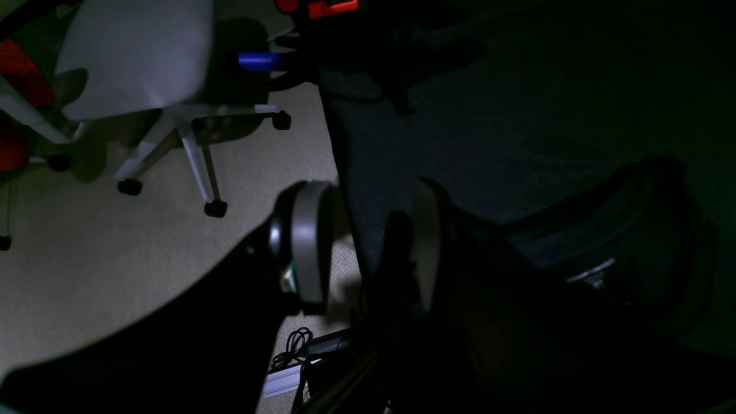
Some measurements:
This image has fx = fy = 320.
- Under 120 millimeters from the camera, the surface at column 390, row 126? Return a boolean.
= False
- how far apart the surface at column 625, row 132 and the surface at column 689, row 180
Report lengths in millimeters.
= 55
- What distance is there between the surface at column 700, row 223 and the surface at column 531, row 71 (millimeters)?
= 171
